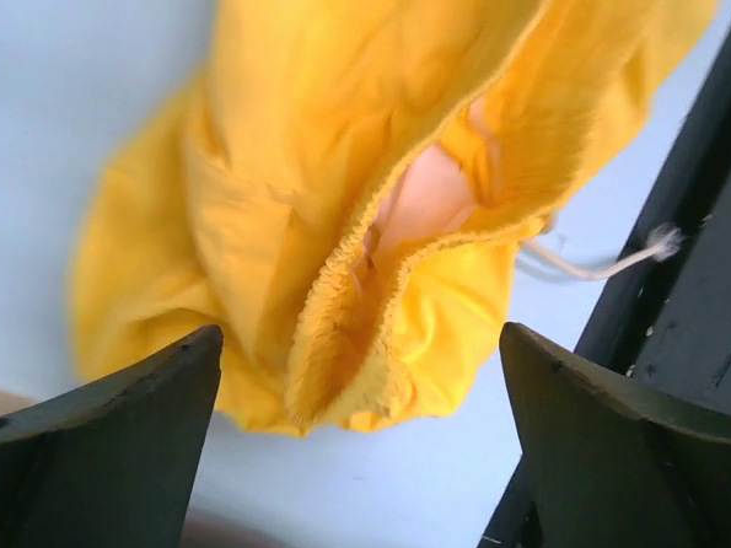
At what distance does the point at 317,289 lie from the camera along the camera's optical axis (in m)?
0.178

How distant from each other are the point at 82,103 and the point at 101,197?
0.059 metres

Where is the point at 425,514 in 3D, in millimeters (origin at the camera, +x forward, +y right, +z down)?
(311, 39, 158)

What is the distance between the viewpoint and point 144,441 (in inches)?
3.80

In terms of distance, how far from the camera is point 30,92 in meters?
0.247

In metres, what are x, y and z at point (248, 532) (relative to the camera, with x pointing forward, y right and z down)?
(0.300, -0.074, 0.164)

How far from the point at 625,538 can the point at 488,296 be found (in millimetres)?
181

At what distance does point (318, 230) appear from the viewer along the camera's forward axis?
20.3cm

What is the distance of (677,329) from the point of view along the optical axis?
30.5 centimetres

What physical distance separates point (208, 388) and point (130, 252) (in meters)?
0.129

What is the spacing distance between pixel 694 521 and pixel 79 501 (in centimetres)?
9.1

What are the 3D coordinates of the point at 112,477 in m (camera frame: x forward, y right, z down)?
(0.085, -0.045, 0.036)

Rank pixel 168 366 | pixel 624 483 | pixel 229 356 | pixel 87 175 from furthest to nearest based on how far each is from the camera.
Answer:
pixel 87 175
pixel 229 356
pixel 168 366
pixel 624 483

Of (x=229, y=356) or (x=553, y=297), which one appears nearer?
(x=229, y=356)

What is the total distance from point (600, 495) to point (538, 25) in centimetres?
20.8

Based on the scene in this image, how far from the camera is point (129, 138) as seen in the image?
255 millimetres

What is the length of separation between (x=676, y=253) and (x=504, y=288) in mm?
131

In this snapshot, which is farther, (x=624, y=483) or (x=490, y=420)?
(x=490, y=420)

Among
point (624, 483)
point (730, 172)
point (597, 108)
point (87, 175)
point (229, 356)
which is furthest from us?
point (730, 172)

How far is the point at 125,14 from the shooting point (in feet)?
0.806

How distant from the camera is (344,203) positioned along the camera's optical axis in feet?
0.679

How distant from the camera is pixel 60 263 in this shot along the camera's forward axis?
0.861 ft

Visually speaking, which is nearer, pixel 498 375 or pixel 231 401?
pixel 231 401
